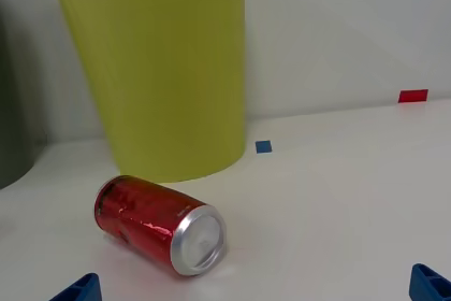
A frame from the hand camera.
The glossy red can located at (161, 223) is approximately 5.4cm in width.
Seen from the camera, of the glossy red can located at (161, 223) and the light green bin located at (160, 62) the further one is the light green bin.
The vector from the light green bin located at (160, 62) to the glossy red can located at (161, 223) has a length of 16.7cm.
